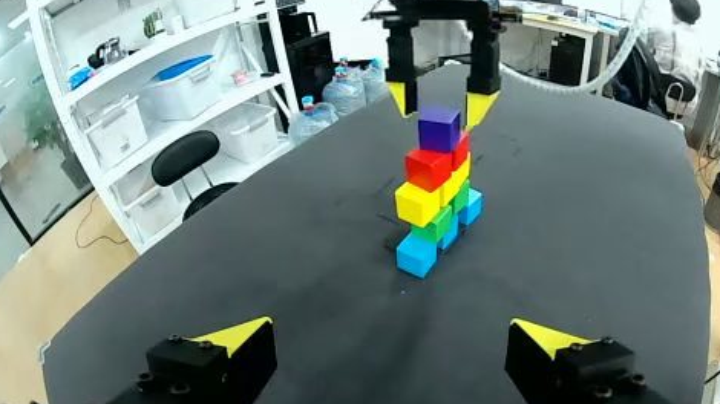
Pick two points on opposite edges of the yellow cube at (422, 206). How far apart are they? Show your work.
Actual size ≈ 4.1 cm
Edge pixels: (395, 200), (438, 211)
Size in pixels = √((438 − 395)² + (211 − 200)²) = 44 px
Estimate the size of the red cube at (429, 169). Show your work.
Actual size ≈ 4.1 cm
Edge pixels: (406, 169), (451, 169)
Size in pixels = 451 − 406 = 45 px
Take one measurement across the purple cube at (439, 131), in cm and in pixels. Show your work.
Actual size ≈ 4.0 cm
Edge pixels: (439, 107), (439, 152)
Size in pixels = 152 − 107 = 45 px
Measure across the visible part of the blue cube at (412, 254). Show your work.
Actual size ≈ 4.0 cm
Edge pixels: (397, 247), (433, 263)
Size in pixels = √((433 − 397)² + (263 − 247)²) = 39 px
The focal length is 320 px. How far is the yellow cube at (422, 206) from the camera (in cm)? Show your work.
Depth = focal length × actual size ÷ size in pixels = 320 × 4.1 ÷ 44 = 29.8 cm
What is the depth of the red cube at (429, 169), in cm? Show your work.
Depth = focal length × actual size ÷ size in pixels = 320 × 4.1 ÷ 45 = 29.2 cm
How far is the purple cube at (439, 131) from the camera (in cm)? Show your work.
Depth = focal length × actual size ÷ size in pixels = 320 × 4.0 ÷ 45 = 28.4 cm
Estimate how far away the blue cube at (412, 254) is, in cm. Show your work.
Depth = focal length × actual size ÷ size in pixels = 320 × 4.0 ÷ 39 = 32.8 cm
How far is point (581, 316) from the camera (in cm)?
26.3
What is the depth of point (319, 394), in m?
0.235
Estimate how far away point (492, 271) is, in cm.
32.0
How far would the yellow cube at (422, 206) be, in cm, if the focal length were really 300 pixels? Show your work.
Depth = focal length × actual size ÷ size in pixels = 300 × 4.1 ÷ 44 = 28.0 cm
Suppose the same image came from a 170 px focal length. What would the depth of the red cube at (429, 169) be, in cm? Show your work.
Depth = focal length × actual size ÷ size in pixels = 170 × 4.1 ÷ 45 = 15.5 cm
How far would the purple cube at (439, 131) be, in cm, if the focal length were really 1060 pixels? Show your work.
Depth = focal length × actual size ÷ size in pixels = 1060 × 4.0 ÷ 45 = 94.2 cm
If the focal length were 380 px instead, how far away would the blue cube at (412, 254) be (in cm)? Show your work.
Depth = focal length × actual size ÷ size in pixels = 380 × 4.0 ÷ 39 = 39.0 cm
